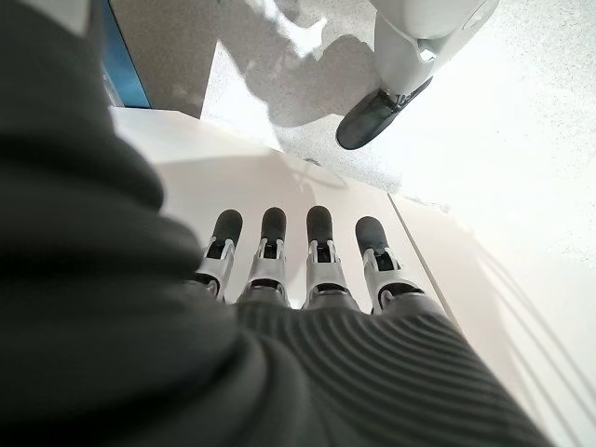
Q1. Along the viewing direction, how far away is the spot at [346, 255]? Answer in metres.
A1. 0.225 metres

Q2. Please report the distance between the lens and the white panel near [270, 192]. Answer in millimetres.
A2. 289 millimetres

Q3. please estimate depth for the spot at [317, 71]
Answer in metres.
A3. 0.491 metres

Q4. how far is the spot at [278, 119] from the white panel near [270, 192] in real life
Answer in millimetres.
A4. 305 millimetres

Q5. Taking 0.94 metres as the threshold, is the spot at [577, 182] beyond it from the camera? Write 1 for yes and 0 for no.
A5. 0

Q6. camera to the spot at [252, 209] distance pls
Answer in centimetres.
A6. 24.3 centimetres

